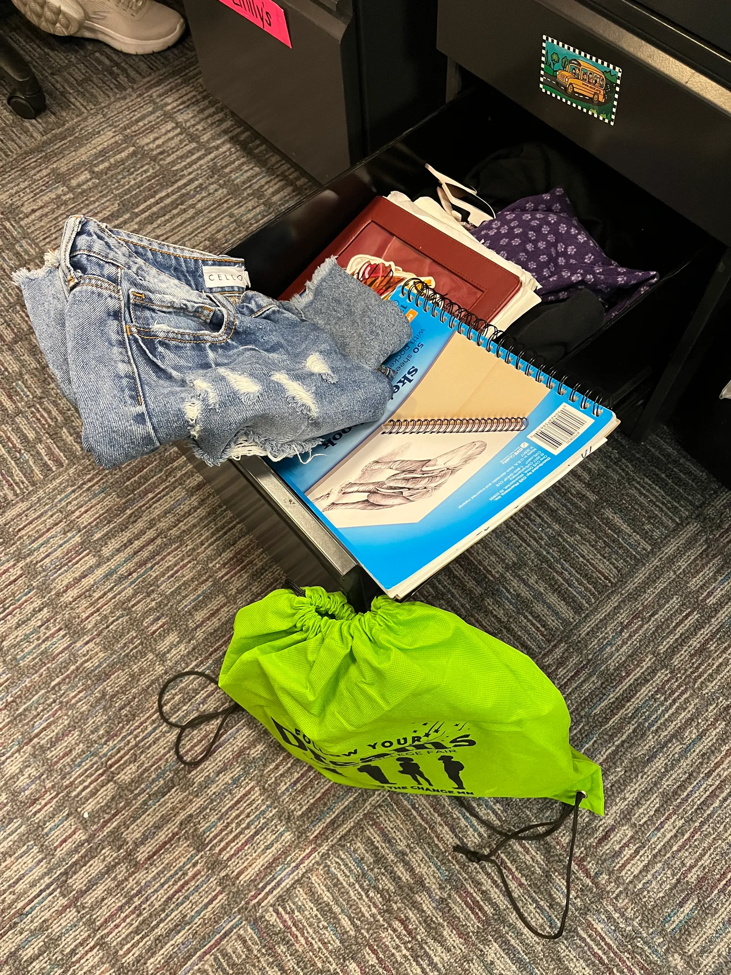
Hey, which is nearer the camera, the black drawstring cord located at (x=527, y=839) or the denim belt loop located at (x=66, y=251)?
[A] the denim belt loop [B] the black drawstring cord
[A]
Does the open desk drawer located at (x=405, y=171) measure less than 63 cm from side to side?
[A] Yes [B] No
[A]
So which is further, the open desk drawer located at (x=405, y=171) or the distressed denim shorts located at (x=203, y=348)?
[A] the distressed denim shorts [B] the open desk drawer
[B]
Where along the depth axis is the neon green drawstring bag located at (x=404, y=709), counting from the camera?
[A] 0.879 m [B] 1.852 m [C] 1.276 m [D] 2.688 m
[A]
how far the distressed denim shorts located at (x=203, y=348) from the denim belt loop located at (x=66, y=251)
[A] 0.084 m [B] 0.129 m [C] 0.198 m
[B]
